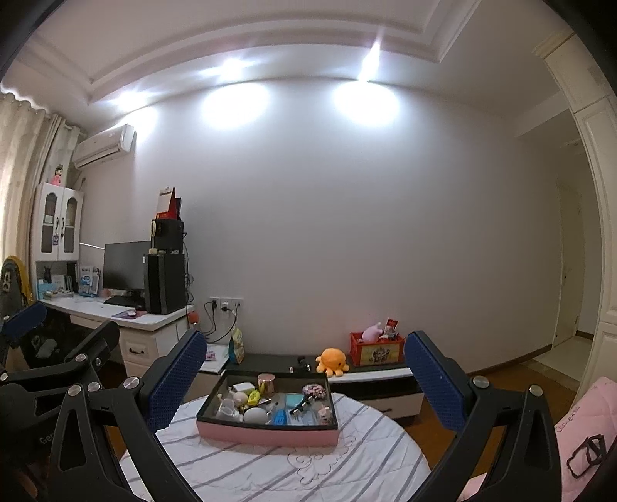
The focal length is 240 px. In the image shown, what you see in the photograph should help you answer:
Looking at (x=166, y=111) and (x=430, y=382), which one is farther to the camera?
(x=166, y=111)

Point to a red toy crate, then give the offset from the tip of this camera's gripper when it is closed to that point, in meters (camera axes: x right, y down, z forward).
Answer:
[376, 348], offset (0.445, 0.473, 1.217)

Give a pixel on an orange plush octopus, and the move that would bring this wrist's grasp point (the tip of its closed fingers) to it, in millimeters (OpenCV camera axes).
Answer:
(334, 361), offset (172, 512, 1134)

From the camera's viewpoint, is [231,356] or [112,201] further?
[112,201]

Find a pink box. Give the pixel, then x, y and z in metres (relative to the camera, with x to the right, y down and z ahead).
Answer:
(266, 431), at (-0.069, 0.309, 0.361)

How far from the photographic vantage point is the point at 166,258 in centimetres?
125.3

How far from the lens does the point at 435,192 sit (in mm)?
1549

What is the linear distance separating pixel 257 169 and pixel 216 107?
2.392 ft

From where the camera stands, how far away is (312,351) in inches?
61.48

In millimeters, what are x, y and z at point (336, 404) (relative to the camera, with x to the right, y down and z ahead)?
(82, 345, 510)

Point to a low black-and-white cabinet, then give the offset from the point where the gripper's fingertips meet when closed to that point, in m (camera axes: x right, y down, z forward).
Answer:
[370, 377], offset (0.379, 0.599, 1.076)

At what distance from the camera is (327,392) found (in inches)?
20.84

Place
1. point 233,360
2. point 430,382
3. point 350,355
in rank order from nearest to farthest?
point 430,382 → point 233,360 → point 350,355

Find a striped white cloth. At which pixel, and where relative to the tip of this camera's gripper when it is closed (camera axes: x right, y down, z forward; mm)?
(278, 463), offset (-46, 315, 180)

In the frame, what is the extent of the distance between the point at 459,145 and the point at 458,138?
2.98 inches

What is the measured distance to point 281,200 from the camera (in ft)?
5.085

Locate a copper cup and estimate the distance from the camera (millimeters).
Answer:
(266, 382), 547 millimeters

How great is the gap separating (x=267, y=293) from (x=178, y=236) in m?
0.706

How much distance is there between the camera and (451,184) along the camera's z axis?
1.547 m

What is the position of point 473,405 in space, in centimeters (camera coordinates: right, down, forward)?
(5.9, 4.9, 5.6)

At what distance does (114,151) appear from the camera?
4.736 ft

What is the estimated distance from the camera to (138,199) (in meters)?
1.555

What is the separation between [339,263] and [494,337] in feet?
5.378
